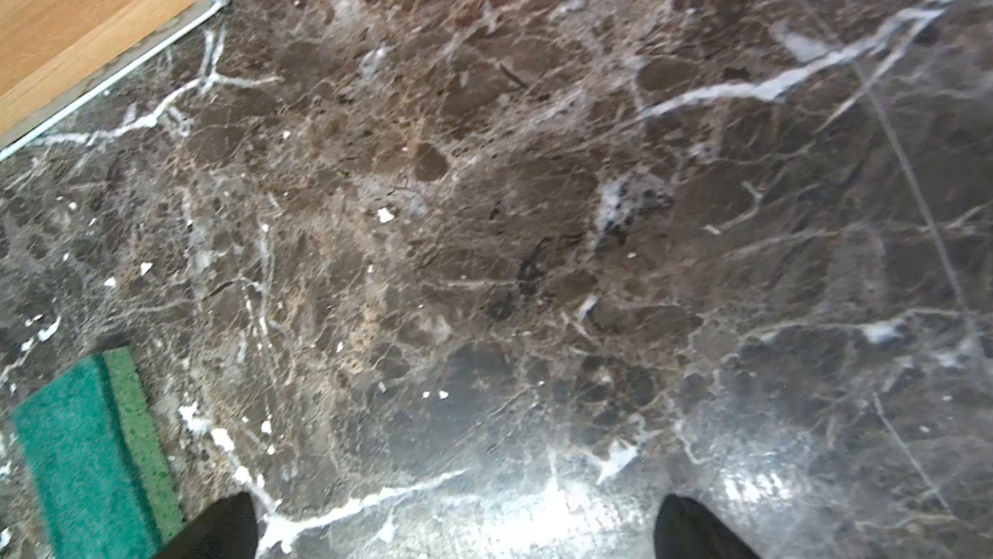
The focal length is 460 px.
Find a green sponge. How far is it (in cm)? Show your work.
Position in the image: (87, 431)
Endpoints: (40, 501), (165, 463)
Size in pixels = √((165 - 40)² + (501 - 463)²) = 131 px
True size ≈ 7.4 cm
Distance = focal length × true size / size in pixels = 460 × 7.4 / 131 = 26.0 cm
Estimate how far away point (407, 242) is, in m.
0.21
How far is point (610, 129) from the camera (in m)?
0.18
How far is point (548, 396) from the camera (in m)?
0.19
